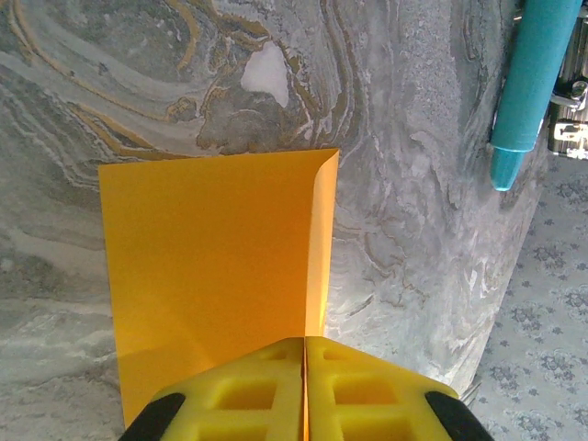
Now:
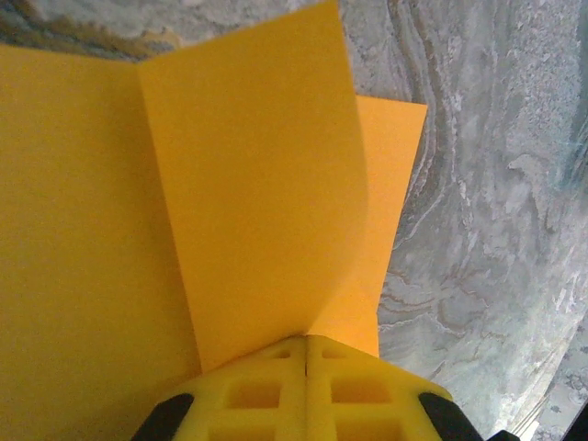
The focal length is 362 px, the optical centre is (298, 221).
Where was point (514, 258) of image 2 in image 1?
[424, 219]
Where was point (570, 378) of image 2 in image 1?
[493, 370]
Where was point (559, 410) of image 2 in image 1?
[486, 401]
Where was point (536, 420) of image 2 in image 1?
hidden
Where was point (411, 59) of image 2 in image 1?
[335, 40]
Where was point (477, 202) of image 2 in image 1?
[388, 157]
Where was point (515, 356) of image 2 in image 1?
[437, 322]
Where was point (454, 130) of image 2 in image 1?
[366, 96]
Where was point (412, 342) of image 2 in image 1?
[345, 261]
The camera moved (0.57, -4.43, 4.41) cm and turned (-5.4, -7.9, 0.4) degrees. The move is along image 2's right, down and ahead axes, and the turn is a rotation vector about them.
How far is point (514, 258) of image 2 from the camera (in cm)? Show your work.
In image 1: (424, 219)
Lens distortion: small
Without the rotation = (424, 219) rotated by (5.4, 7.9, -0.4) degrees = (484, 182)
Parallax in y = 182 - 258 = -76 px
Pixels from centre = 182 - 221 = -39 px
Depth = (focal length * move down - pixels from centre * move ahead) / parallax = (362 * (-4.43) - (-39) * 4.41) / (-76) = (-1603.66 - (-171.99)) / (-76) = -1431.67 / (-76) = 18.8 cm
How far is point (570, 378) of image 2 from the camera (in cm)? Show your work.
In image 1: (493, 370)
Lens distortion: small
Without the rotation = (493, 370) rotated by (5.4, 7.9, -0.4) degrees = (555, 341)
Parallax in y = 341 - 378 = -37 px
Pixels from centre = 341 - 221 = 120 px
Depth = (focal length * move down - pixels from centre * move ahead) / parallax = (362 * (-4.43) - 120 * 4.41) / (-37) = (-1603.66 - 529.2) / (-37) = -2132.86 / (-37) = 57.6 cm
